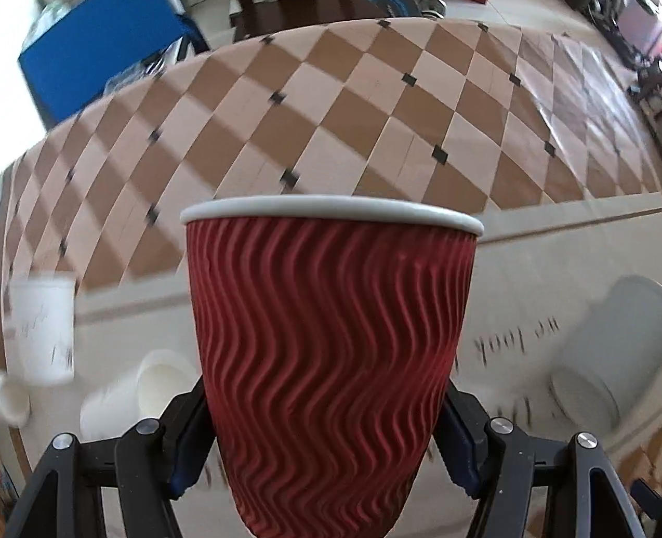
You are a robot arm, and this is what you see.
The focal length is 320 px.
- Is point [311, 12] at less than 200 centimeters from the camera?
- yes
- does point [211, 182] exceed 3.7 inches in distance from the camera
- yes
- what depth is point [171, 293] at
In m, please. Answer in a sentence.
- The estimated depth of point [171, 293] from the camera is 0.217 meters.
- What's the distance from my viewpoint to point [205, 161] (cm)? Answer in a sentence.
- Point [205, 161] sits 23.3 centimeters from the camera.
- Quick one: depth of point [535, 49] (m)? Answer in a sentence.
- The camera sees point [535, 49] at a depth of 0.250 meters.
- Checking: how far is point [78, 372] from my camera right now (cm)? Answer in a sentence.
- In this image, the depth of point [78, 372] is roughly 21.1 centimeters.
